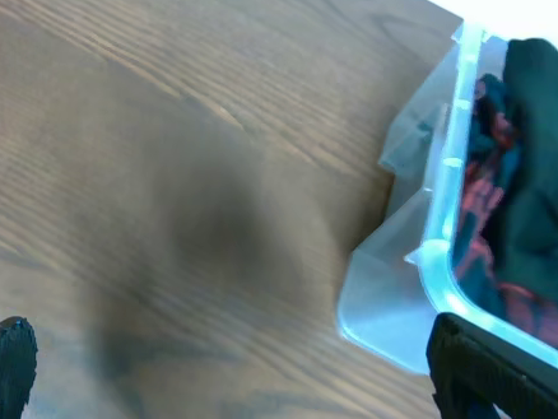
The container at 400,289 lies ahead of the gripper tips, along the gripper axis, by 4.9 inches.
The side of the gripper that the container at 400,289 is on is the right.
